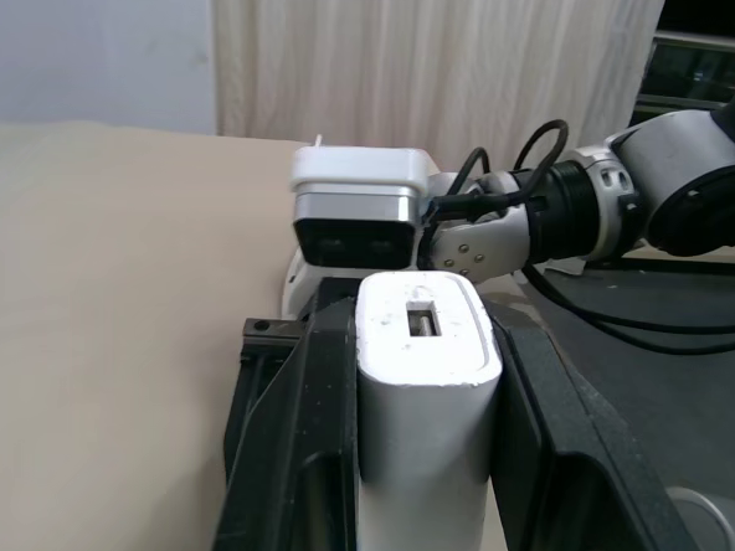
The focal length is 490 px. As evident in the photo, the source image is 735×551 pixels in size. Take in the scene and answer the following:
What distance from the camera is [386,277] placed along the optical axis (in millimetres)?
91

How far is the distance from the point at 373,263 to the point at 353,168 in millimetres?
40

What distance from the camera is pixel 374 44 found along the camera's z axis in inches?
40.66

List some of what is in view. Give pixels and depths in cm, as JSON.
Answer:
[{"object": "white charger", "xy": [425, 437], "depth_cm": 7.3}]

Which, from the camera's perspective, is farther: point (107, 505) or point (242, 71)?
point (242, 71)

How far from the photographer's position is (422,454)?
0.074 meters

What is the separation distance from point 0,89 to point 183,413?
0.994 m

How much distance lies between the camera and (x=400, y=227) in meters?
0.160

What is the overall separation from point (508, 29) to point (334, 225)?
1110mm

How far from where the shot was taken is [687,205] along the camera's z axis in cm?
24.4

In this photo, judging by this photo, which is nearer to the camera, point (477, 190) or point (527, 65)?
point (477, 190)

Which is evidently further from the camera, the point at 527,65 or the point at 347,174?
the point at 527,65

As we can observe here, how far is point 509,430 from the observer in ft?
0.229

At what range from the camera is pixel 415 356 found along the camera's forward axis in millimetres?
74

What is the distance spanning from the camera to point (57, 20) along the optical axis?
89.5 centimetres

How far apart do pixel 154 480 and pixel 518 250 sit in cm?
21.2

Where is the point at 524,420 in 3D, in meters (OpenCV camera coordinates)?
(0.021, 0.019, 0.065)

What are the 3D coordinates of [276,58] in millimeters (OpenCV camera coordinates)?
(-189, -450, 1006)
